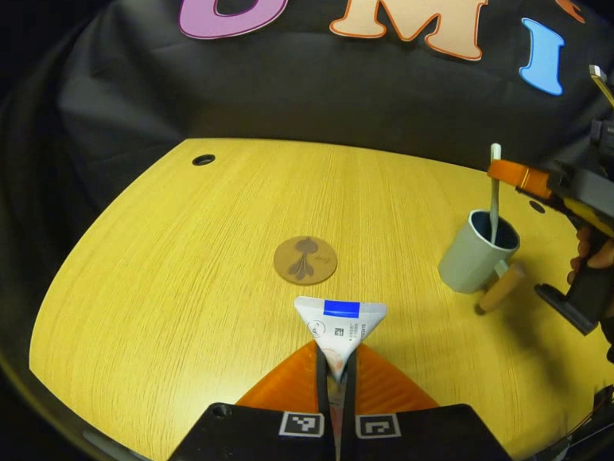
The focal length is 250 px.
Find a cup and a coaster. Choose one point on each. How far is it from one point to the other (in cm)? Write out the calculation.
Cup: pixel (477, 257), depth ~ 28.1 cm
Coaster: pixel (304, 255), depth ~ 34.5 cm
Offset across the image ~ 21.9 cm
Depth offset = 34.5 - 28.1 = 6.4 cm
Straight-line distance = sqrt(offset across the image**2 + depth offset**2) = sqrt(21.9**2 + 6.4**2) = 22.8 cm
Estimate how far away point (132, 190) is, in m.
0.390
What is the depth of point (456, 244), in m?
0.312
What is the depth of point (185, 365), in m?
0.206
